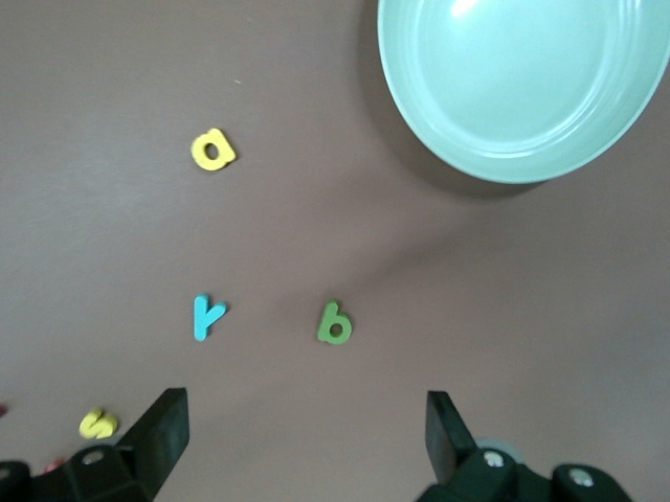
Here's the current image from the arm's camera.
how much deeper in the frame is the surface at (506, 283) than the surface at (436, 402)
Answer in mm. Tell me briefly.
Roughly 186 millimetres farther from the camera.
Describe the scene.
A plain grey-brown surface is seen from above, with a pale aqua dish at the top right and several small colourful letter shapes scattered about. Two black gripper fingers reach in from the bottom edge, partly hiding some small items.
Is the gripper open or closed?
The gripper is open, with its two black fingers well apart.
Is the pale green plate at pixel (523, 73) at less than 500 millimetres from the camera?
yes
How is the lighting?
The lighting is soft and somewhat dim, with gentle shadows and a small bright reflection near the top edge.
